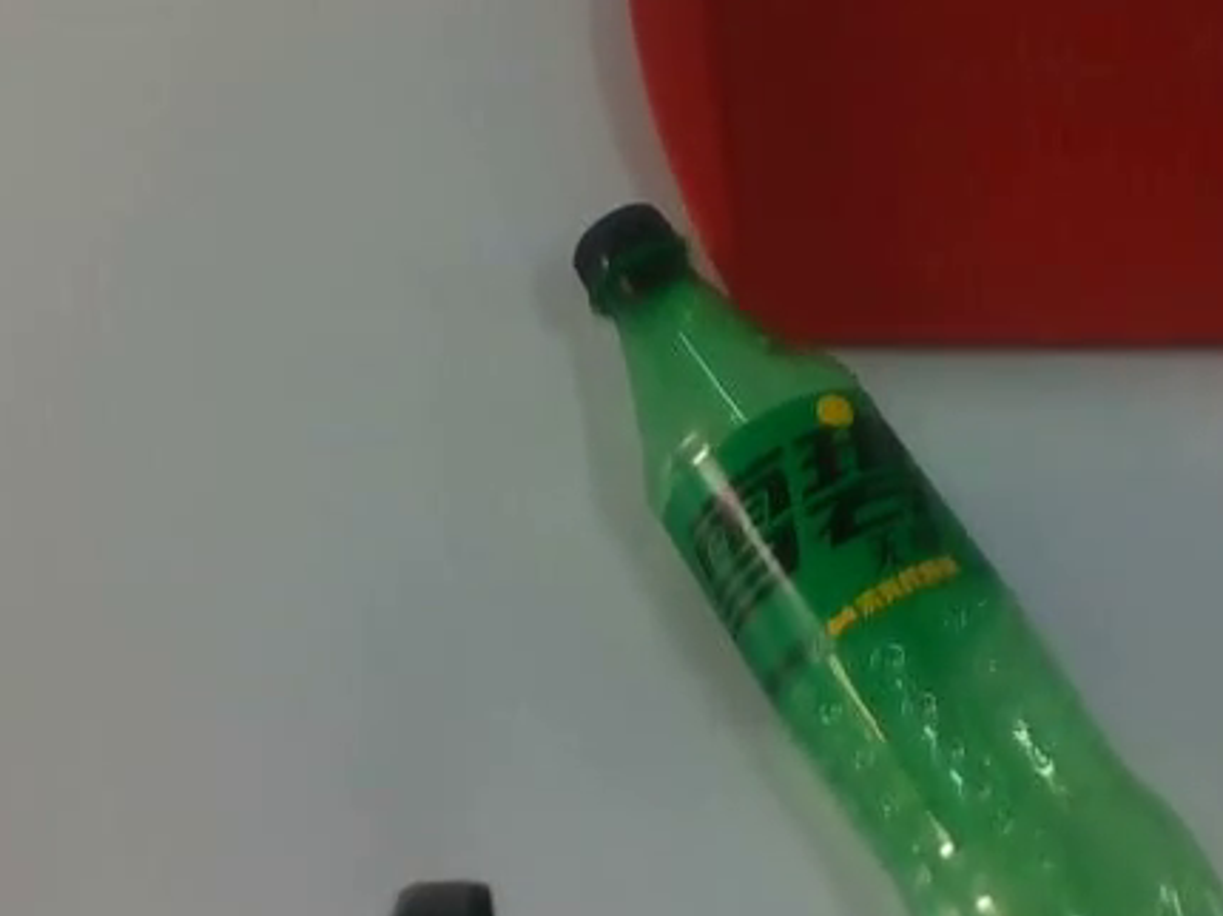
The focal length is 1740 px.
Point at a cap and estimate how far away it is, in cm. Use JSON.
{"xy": [632, 248], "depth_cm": 46.5}
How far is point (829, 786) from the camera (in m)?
0.411
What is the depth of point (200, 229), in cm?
51.1
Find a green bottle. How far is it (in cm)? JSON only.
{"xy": [1062, 897], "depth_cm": 37.7}
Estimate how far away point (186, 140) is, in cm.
52.7
